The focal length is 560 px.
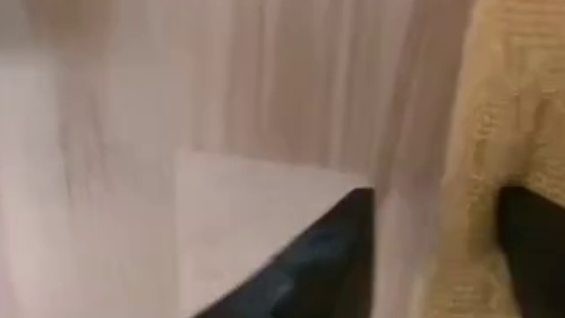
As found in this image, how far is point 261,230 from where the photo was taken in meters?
0.112

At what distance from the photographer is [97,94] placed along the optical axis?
0.114 m

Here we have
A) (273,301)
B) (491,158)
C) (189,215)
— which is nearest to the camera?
(273,301)

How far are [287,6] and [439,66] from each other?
0.028 meters

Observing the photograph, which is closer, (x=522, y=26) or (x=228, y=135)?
(x=522, y=26)

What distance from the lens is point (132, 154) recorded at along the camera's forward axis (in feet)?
0.371

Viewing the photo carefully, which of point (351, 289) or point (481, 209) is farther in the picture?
point (481, 209)

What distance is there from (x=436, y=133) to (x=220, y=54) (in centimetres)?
4.1

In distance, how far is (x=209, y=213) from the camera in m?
0.113

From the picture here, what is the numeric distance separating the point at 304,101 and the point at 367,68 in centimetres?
1.3

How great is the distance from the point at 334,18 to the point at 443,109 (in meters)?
0.024

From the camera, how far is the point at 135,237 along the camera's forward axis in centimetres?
12.0

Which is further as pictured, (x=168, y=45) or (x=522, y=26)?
(x=168, y=45)

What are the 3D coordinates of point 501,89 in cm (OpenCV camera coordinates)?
(3.6, -1.1, 8.6)

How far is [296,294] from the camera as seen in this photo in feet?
0.216

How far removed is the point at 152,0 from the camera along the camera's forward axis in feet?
0.340

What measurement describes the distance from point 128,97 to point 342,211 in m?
0.048

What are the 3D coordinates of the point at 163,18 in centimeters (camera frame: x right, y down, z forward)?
(-2.1, -2.5, 10.4)

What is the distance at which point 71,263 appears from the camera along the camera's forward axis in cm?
12.7

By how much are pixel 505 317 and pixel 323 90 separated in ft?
0.178

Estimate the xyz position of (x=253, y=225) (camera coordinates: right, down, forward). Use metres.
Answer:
(-0.005, 0.013, 0.112)

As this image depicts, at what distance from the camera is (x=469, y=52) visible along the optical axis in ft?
0.284

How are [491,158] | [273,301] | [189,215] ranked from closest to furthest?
[273,301] → [491,158] → [189,215]
